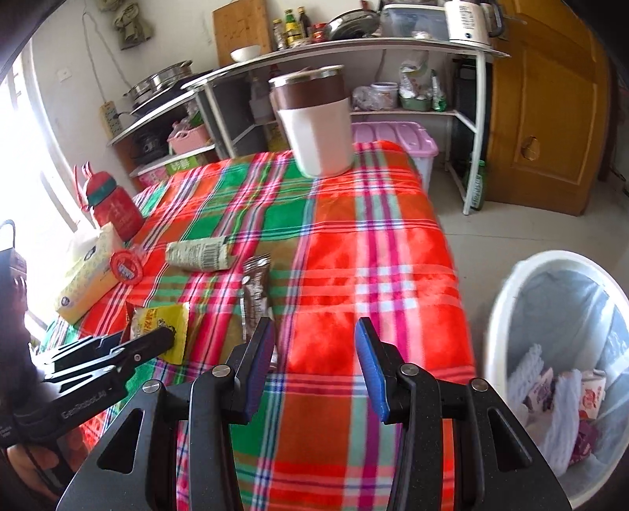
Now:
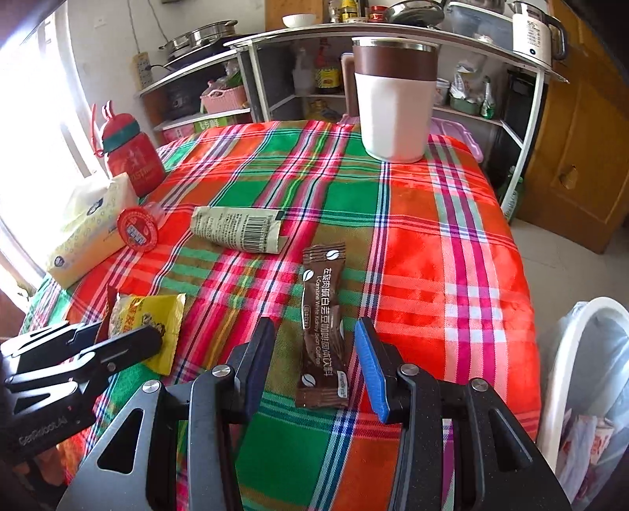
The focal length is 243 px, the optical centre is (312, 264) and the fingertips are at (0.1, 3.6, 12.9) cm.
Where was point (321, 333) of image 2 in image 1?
[255, 319]
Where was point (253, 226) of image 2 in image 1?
[209, 251]
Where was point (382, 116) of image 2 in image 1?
[305, 141]
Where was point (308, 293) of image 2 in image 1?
[246, 292]
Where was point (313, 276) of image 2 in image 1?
[249, 279]
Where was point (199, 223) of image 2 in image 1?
[171, 255]
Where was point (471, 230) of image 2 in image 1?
[387, 220]
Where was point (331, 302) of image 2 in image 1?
[262, 295]
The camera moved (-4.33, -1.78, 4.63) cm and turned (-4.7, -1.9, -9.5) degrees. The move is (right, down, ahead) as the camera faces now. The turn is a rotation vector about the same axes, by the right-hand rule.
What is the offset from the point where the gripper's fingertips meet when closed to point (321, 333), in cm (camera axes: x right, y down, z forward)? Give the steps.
Match in image 1: (255, 319)
Lens distortion: small
With the camera's turn undone = (255, 319) rotated by (4.7, 1.9, 9.5) degrees = (258, 289)
Disparity in x = 258 - 321 = -63 px
Pixels from centre = 258 - 312 = -54 px
Depth = (focal length * move right - pixels from centre * move ahead) / disparity = (243 * (-4.33) - (-54) * 4.63) / (-63) = (-1052.19 - (-250.02)) / (-63) = -802.17 / (-63) = 12.7 cm
Right of the camera = (x - centre x) * depth / focal length = (321 - 312) * 12.7 / 243 = 0.5 cm
Down from the camera = (y - centre y) * depth / focal length = (333 - 264) * 12.7 / 243 = 3.6 cm
From the fingertips = (right, down, depth) - fingertips = (0.5, 3.6, 12.7) - (0.1, 3.6, 12.9) = (0.4, 0.0, -0.2) cm
Between the fingers? yes
